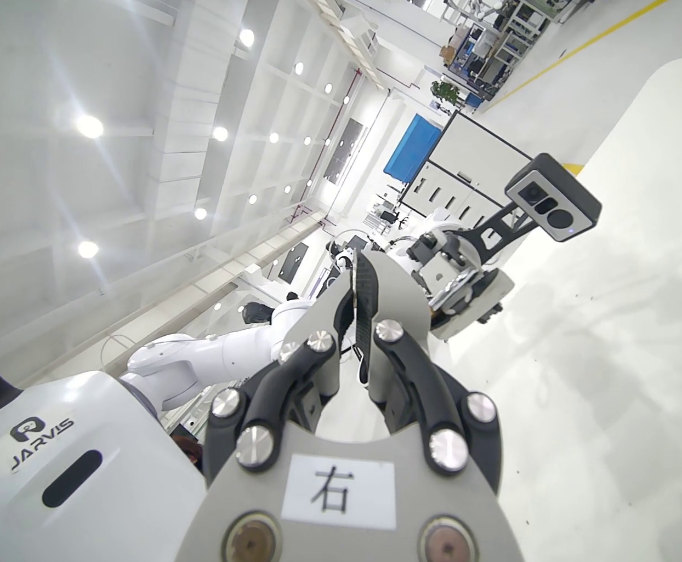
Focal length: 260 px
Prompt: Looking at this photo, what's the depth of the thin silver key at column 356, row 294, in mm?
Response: 122 mm.

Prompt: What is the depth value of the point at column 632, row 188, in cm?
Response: 30.3 cm.

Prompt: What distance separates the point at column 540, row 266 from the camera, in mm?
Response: 417 mm.

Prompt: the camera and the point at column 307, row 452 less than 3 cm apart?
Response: Nope.

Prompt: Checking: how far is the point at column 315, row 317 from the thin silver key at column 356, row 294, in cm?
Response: 2.5 cm.

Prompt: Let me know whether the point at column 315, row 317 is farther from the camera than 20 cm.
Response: Nope.

